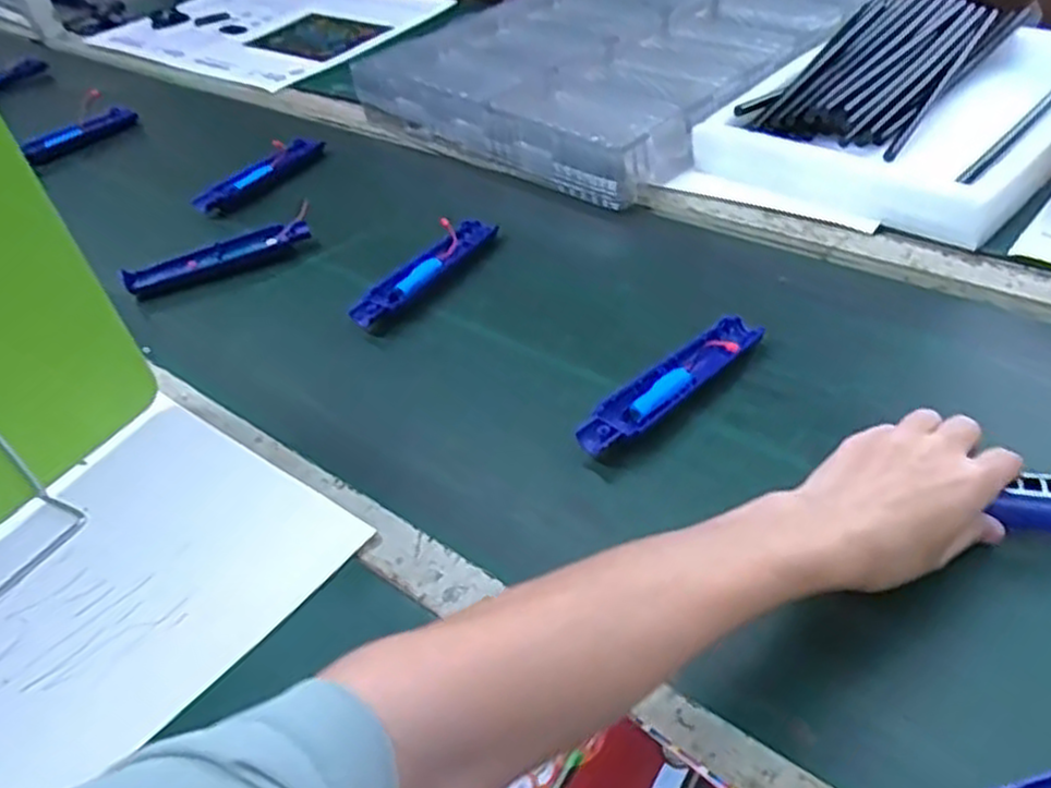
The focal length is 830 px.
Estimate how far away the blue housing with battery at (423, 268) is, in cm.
75.4
